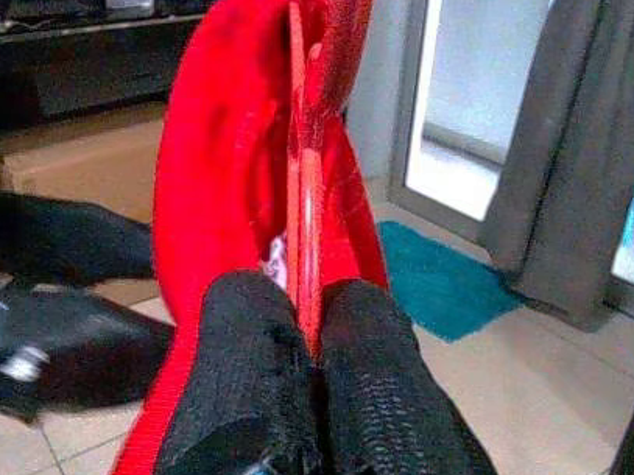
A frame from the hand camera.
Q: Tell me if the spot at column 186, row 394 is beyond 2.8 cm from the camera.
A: Yes
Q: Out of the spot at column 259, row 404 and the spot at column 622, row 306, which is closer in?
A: spot at column 259, row 404
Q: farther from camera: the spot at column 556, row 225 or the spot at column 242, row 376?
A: spot at column 556, row 225
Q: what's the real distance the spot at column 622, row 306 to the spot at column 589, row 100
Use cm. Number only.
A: 52.3
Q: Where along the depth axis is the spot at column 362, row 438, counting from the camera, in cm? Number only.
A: 6.3
